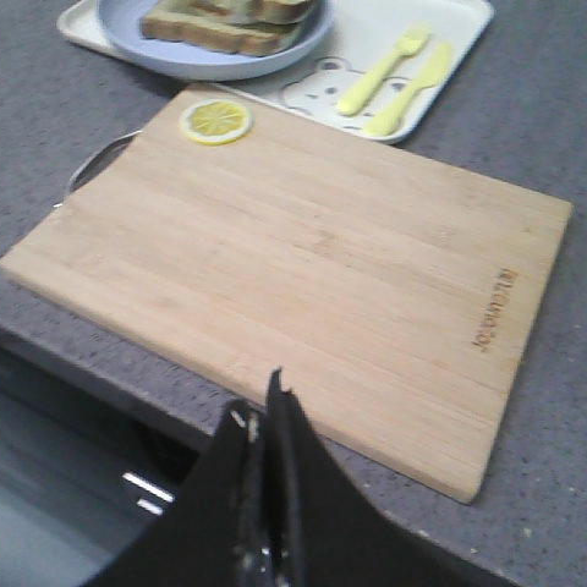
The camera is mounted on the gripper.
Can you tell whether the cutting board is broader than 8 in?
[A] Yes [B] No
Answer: A
